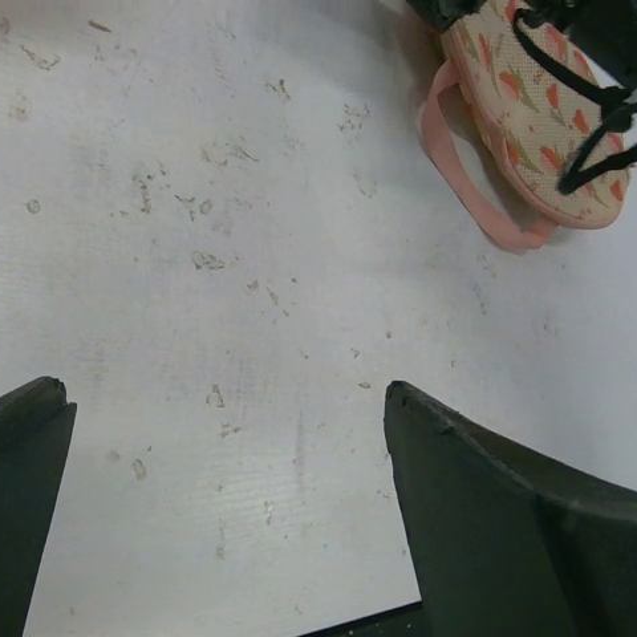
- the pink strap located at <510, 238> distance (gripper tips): 43.6 centimetres
